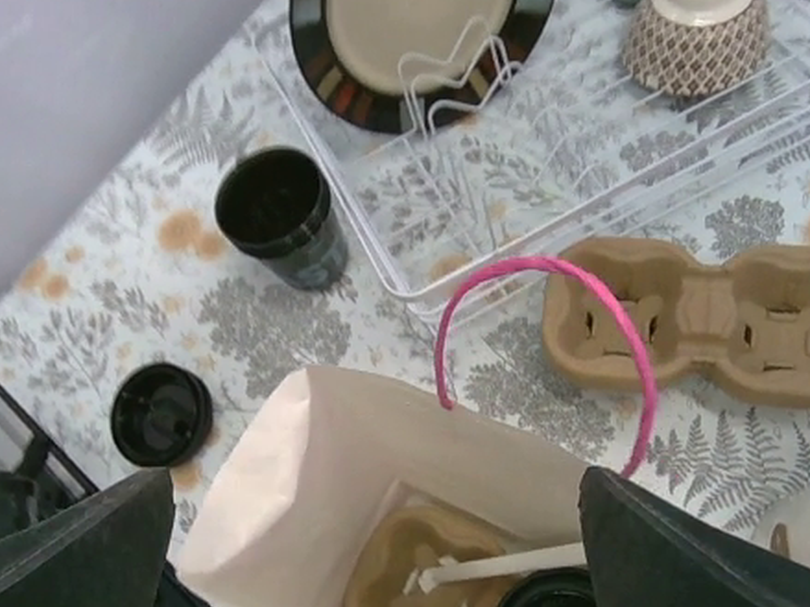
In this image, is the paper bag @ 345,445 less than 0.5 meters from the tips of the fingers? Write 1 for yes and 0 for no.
1
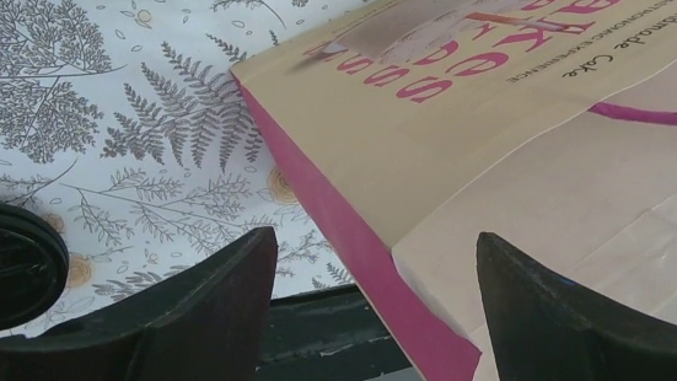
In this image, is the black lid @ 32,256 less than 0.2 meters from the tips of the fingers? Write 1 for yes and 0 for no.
0
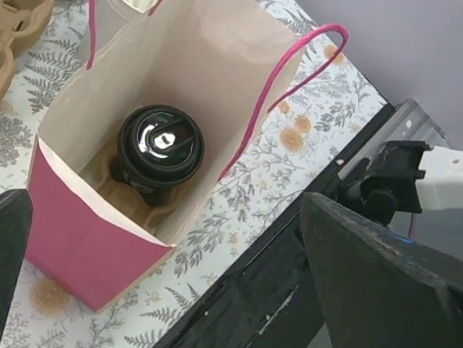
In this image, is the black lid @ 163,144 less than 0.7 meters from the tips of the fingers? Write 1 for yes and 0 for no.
1
